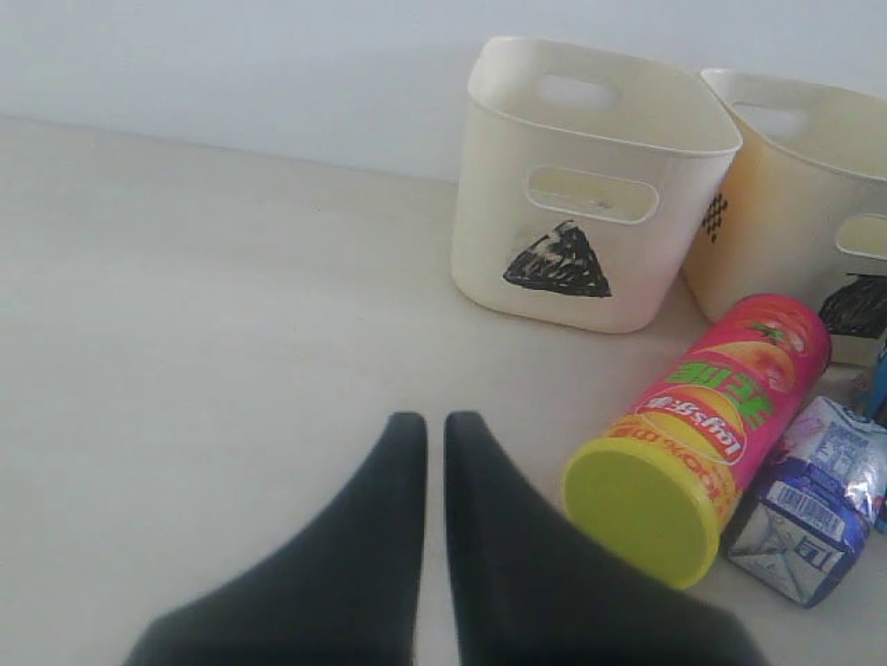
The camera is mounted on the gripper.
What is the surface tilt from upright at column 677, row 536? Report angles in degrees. ~0°.
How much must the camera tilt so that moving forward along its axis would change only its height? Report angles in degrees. ~54°.
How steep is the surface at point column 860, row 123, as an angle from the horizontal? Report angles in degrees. ~88°.
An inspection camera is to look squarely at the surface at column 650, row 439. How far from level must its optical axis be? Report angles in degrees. ~77°.
